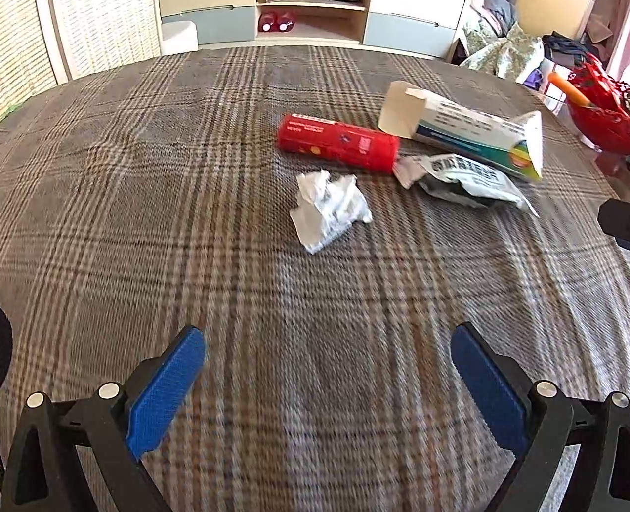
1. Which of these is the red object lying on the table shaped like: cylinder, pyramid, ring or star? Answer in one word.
Cylinder
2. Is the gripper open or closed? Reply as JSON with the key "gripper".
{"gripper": "open"}
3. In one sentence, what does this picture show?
A robot gripper's two jaws reach over a covered table holding a few pieces of packaging and other small items, with furniture in the background.
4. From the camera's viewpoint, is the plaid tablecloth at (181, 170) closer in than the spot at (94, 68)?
Yes
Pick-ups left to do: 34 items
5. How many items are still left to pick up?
There are 34 items left to pick up.
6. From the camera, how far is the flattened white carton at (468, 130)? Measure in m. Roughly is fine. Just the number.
0.22
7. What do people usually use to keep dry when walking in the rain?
An umbrella or raincoat
